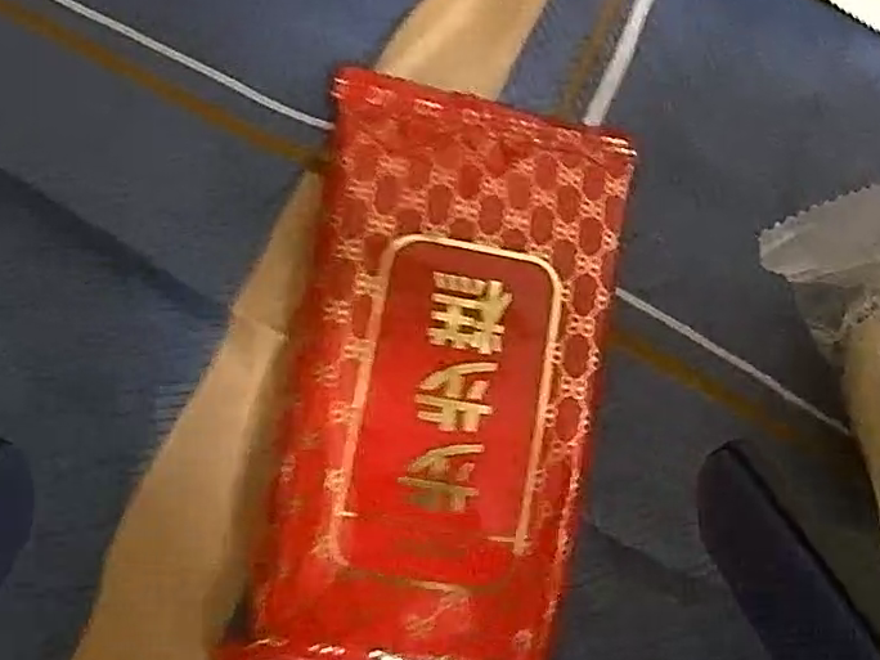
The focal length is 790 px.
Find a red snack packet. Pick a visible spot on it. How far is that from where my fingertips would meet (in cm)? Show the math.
Where the fingertips would meet: at (359, 424), depth ≈ 13.1 cm
Red snack packet: at (461, 284), depth ≈ 13.7 cm
Forward = object depth - fingertip depth = 13.7 - 13.1 = 0.6 cm
Right of the fingertips ≈ 1.8 cm
Down from the fingertips ≈ -2.3 cm
Total distance = sqrt(forward^2 + right^2 + down^2) = sqrt(0.6^2 + 1.8^2 + (-2.3)^2) = 3.0 cm
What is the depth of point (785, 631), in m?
0.074
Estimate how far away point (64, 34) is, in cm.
16.2
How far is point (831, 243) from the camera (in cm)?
11.6
